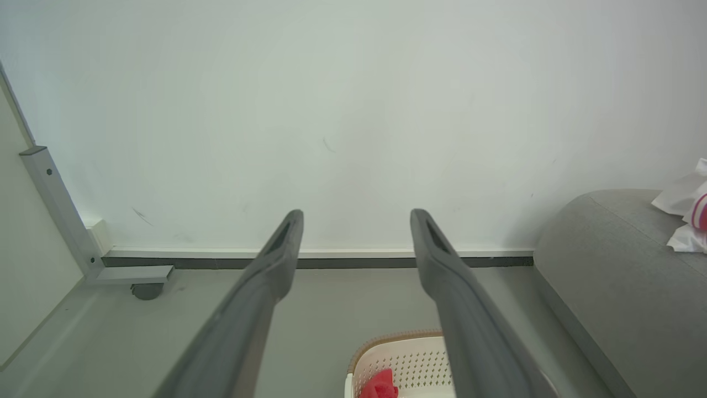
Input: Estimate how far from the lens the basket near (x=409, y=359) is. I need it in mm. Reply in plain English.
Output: The camera sees the basket near (x=409, y=359) at a depth of 468 millimeters.
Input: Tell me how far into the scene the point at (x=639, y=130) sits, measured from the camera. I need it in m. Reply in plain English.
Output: From the viewpoint of this photo, the point at (x=639, y=130) is 0.654 meters away.
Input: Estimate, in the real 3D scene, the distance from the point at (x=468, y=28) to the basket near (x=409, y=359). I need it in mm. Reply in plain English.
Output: The segment joining the point at (x=468, y=28) and the basket near (x=409, y=359) has a length of 621 millimeters.
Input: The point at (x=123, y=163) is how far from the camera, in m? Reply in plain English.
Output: From where the picture was taken, the point at (x=123, y=163) is about 0.557 meters away.
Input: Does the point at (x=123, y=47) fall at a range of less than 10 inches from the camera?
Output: No
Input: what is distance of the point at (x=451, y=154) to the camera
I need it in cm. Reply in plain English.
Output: In this image, the depth of the point at (x=451, y=154) is roughly 64.0 centimeters.
